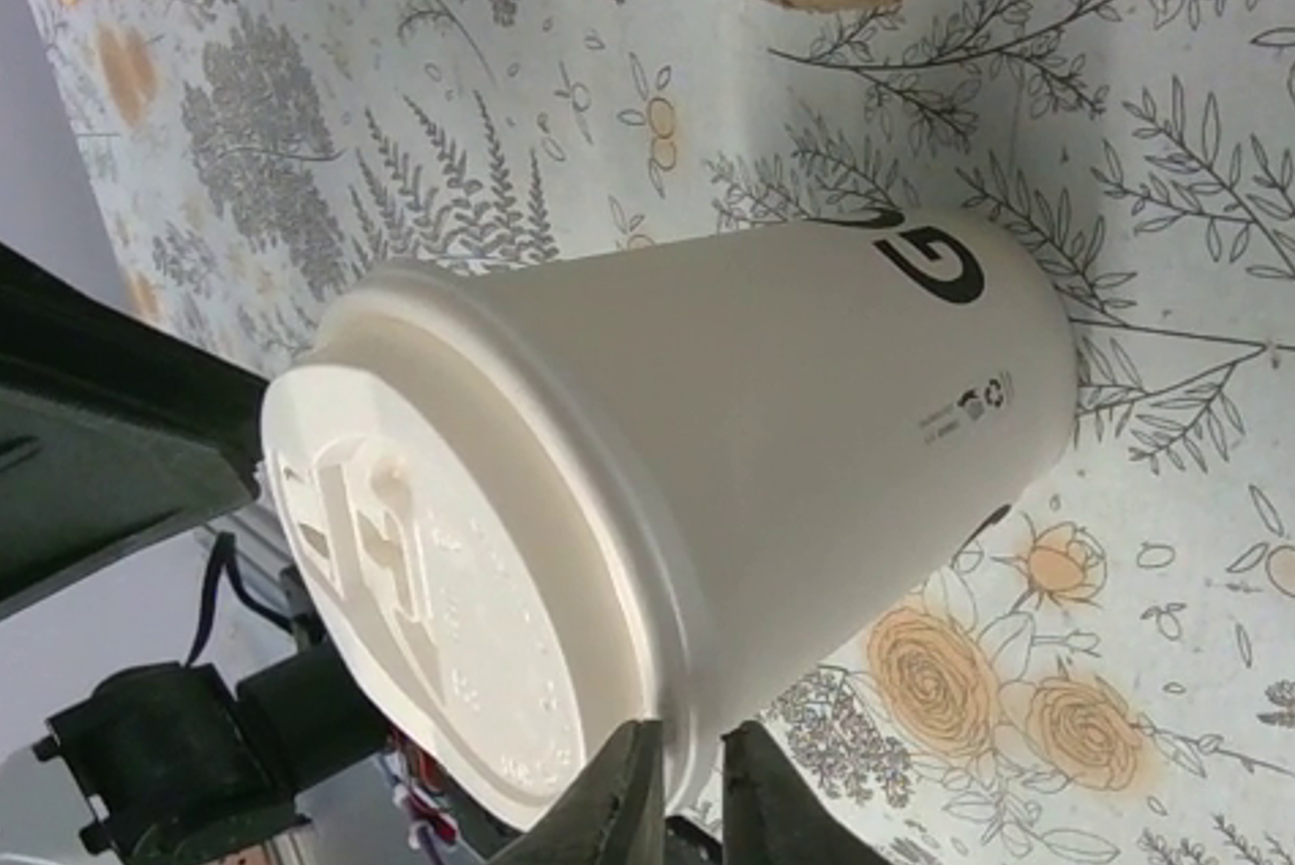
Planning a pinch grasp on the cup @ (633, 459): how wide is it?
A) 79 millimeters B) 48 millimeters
A
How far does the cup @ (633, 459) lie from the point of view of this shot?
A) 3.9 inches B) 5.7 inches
B
